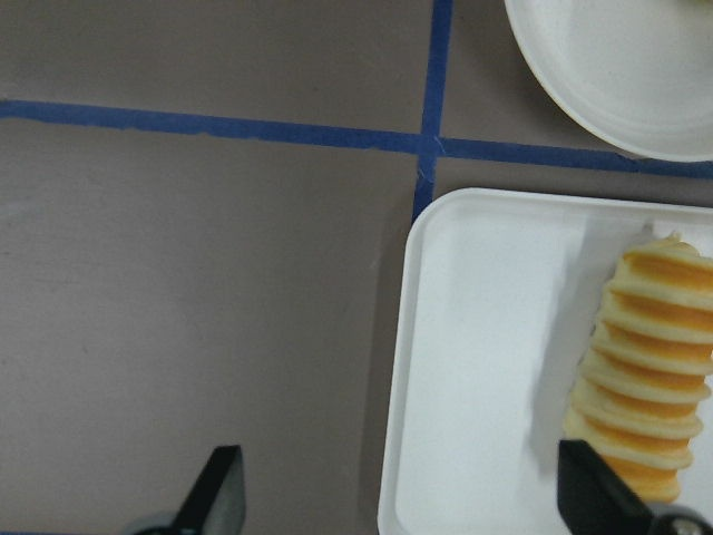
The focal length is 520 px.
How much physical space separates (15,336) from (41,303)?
2.4 cm

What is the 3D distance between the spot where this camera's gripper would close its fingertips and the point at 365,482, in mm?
158

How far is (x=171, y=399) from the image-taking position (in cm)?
28.6

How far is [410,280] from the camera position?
27.8cm

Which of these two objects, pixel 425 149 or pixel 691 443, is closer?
pixel 425 149

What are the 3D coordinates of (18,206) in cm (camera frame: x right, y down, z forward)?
(-17.4, -3.1, 26.4)

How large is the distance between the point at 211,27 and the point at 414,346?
195 mm

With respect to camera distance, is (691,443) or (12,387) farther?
(691,443)

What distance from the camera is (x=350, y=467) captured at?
300mm

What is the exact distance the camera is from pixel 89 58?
253 millimetres

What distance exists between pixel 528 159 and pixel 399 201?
72 millimetres

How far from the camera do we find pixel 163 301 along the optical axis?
0.277 metres

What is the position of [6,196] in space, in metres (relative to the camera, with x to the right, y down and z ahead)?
(-0.179, -0.036, 0.262)

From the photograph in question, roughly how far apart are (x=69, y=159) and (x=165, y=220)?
0.181ft

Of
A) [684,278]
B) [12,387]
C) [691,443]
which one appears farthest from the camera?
[691,443]

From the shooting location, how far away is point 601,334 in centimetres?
27.1

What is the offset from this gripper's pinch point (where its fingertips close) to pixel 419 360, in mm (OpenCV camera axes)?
(22, -6, 129)

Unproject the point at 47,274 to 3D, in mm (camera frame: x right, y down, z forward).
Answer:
(-163, 4, 270)

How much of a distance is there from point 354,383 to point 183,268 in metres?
0.113

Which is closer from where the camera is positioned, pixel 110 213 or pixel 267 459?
pixel 110 213

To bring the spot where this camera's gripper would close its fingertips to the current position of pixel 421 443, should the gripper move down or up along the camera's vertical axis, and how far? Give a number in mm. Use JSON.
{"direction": "down", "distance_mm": 43}

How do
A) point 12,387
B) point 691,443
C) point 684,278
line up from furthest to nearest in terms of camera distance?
point 691,443, point 12,387, point 684,278

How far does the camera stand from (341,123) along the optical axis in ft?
0.873

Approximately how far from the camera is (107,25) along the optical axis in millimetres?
251

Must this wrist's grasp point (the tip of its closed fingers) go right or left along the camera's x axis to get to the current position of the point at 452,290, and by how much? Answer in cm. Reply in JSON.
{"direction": "right", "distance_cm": 4.0}

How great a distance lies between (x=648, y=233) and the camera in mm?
284

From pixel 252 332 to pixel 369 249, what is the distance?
0.257 feet
